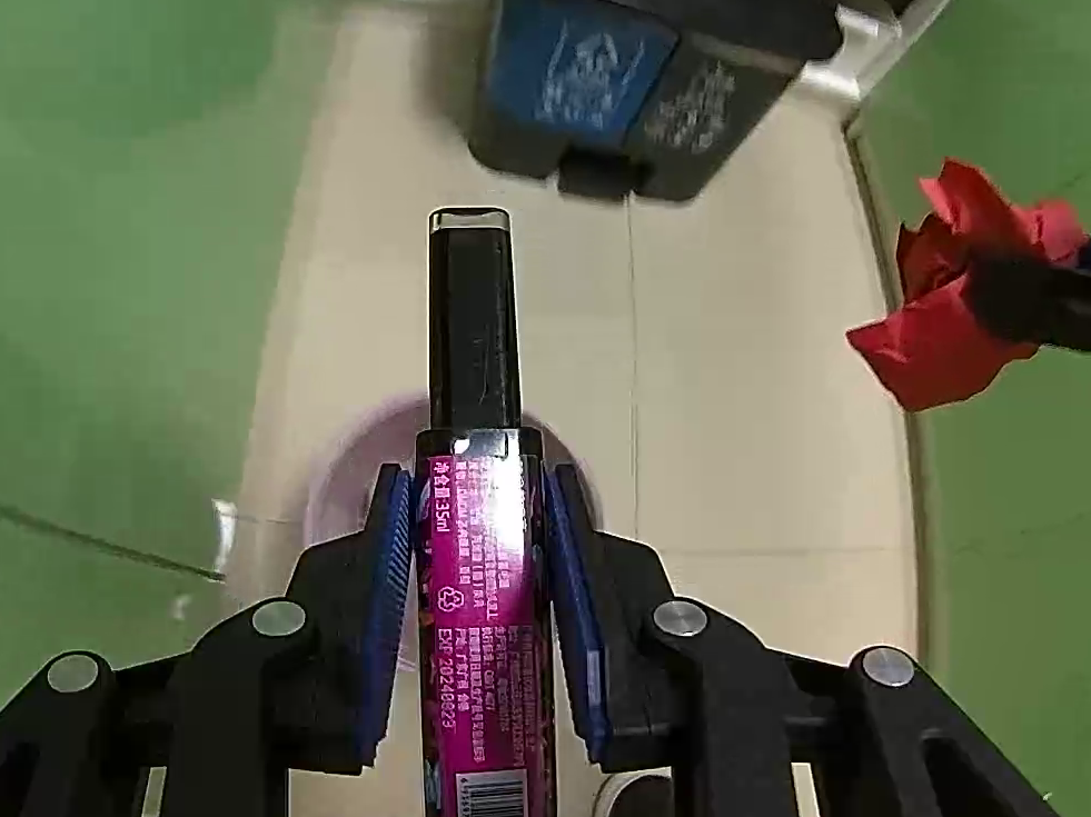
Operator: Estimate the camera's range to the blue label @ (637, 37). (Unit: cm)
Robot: Its depth is about 67.1cm.
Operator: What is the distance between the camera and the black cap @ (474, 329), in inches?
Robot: About 4.8in from the camera.
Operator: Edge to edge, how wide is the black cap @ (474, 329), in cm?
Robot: 1.5cm wide.
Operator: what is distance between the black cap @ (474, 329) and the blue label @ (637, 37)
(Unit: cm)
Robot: Roughly 65.1cm.
